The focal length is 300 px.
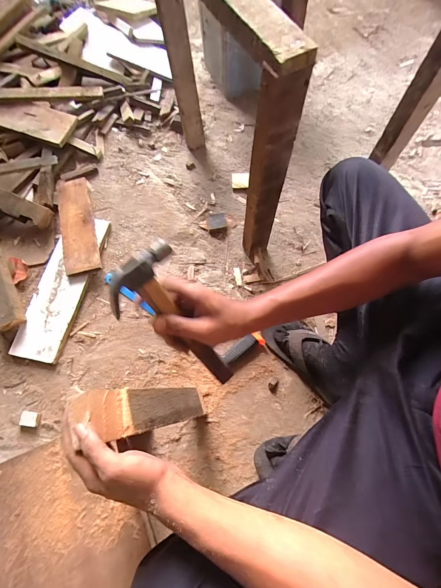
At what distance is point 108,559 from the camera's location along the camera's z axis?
408 millimetres

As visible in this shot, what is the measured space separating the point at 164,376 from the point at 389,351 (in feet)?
1.580

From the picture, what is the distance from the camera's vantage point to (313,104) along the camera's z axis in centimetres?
105.5

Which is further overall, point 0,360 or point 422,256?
point 0,360

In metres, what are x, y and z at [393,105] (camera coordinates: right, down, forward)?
(0.612, -0.666, 1.042)

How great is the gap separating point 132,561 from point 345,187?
705 millimetres

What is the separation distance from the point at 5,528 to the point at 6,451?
28.1 centimetres

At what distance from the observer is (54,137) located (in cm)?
89.2

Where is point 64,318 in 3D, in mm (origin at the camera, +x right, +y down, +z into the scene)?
(-390, 61, 740)

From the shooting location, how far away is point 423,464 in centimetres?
34.4

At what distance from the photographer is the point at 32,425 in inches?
26.06

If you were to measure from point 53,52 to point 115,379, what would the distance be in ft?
3.437

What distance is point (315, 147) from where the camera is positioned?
39.15 inches

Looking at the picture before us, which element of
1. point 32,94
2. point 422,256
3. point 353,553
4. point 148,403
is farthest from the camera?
point 32,94

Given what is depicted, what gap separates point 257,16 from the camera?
403 millimetres

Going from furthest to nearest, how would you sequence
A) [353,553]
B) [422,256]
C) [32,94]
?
[32,94] → [422,256] → [353,553]

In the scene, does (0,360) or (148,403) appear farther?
(0,360)

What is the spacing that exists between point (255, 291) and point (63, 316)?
0.497m

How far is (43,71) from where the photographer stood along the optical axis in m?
1.029

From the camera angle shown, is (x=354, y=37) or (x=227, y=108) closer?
(x=227, y=108)

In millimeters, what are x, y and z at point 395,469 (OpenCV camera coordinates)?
(208, 209, 352)

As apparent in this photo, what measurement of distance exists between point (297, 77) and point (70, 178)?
2.420 feet

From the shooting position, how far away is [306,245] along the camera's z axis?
2.819 feet
